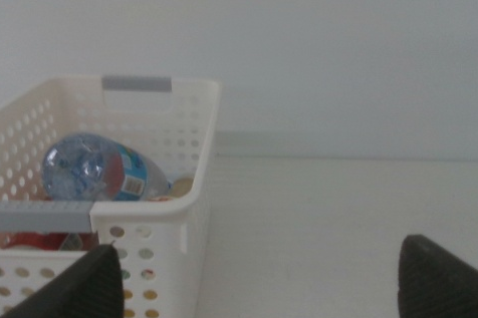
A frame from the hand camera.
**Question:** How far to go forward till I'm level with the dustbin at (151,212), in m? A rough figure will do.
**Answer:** approximately 0.12 m

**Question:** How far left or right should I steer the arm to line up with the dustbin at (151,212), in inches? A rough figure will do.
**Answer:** left by 2 in

